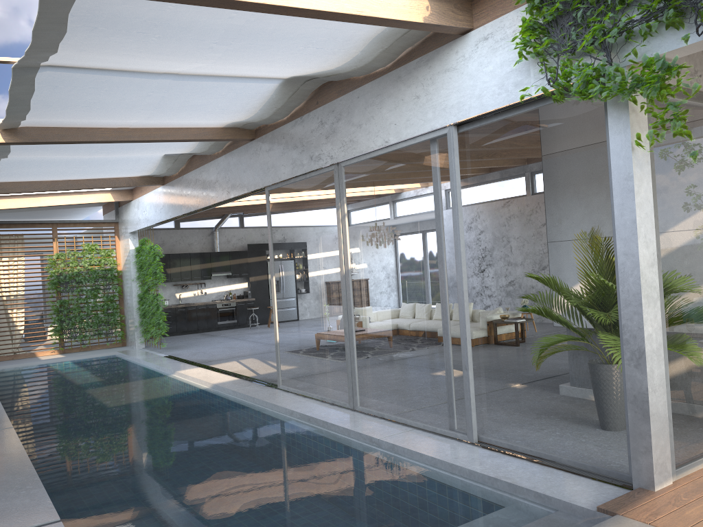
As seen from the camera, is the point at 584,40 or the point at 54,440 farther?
the point at 54,440

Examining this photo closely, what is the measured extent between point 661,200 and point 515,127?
120 centimetres

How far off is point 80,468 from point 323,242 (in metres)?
3.37

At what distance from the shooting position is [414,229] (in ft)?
18.7

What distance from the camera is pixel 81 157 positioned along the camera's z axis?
9.52 metres

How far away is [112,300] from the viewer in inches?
584

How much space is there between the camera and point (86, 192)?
13.4 meters

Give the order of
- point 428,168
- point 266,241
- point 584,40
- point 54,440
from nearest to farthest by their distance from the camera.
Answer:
point 584,40 → point 428,168 → point 54,440 → point 266,241

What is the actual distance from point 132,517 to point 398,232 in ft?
10.9

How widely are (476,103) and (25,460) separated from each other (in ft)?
16.6

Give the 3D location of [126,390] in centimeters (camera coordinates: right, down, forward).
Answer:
(-341, 192, 924)

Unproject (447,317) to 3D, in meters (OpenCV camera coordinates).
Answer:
(0.85, 0.48, 5.39)

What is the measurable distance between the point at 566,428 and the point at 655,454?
71 centimetres

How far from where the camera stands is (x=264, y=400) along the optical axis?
7.55 metres

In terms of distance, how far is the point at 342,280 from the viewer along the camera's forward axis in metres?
6.77

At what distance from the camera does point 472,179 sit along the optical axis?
516cm

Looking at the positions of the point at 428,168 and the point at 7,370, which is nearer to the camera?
the point at 428,168

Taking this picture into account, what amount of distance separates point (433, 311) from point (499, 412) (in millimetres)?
1053

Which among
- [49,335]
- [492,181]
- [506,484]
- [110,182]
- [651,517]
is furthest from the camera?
[49,335]

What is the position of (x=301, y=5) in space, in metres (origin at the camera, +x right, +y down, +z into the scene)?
(-0.34, -1.72, 4.06)

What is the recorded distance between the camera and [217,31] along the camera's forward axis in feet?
15.2

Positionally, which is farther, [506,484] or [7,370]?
[7,370]

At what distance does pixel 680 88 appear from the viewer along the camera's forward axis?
3.40 meters
